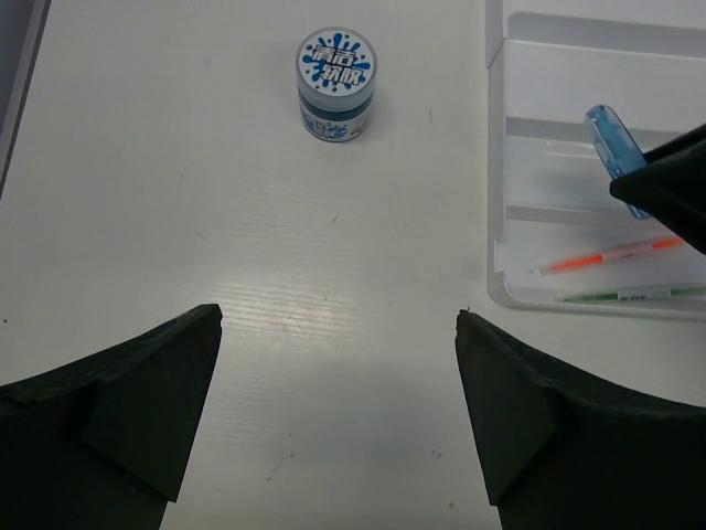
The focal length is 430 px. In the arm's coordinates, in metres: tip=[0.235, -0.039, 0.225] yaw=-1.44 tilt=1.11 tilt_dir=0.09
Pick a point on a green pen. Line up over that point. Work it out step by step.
Green pen: at (685, 289)
Going straight down, the gripper lands at: (328, 346)
Error right in the picture ≈ 0.314 m
Error up in the picture ≈ 0.050 m
Picture right, in the arm's axes = (cos(yaw), sin(yaw)) = (cos(-1.44), sin(-1.44)) = (0.130, -0.991)
Picture up, in the arm's axes = (-sin(yaw), cos(yaw)) = (0.991, 0.130)
Move = error right * picture right + error up * picture up = 0.314 * (0.130, -0.991) + 0.050 * (0.991, 0.130) = (0.090, -0.305) m
Goal = tip + move = (0.235, -0.039) + (0.090, -0.305) = (0.325, -0.344) m
Distance to move = sqrt(0.090^2 + (-0.305)^2) = 0.318 m
Lined up before the move (within 0.02 m)? 0.318 >= 0.02, so no
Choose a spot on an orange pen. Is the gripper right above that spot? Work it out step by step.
Orange pen: at (643, 248)
Going straight down, the gripper lands at: (328, 346)
Error right in the picture ≈ 0.280 m
Error up in the picture ≈ 0.086 m
Picture right, in the arm's axes = (cos(yaw), sin(yaw)) = (cos(-1.44), sin(-1.44)) = (0.130, -0.991)
Picture up, in the arm's axes = (-sin(yaw), cos(yaw)) = (0.991, 0.130)
Move = error right * picture right + error up * picture up = 0.280 * (0.130, -0.991) + 0.086 * (0.991, 0.130) = (0.122, -0.266) m
Goal = tip + move = (0.235, -0.039) + (0.122, -0.266) = (0.357, -0.305) m
Distance to move = sqrt(0.122^2 + (-0.266)^2) = 0.293 m
Lined up (within 0.02 m)? 0.293 >= 0.02, so no
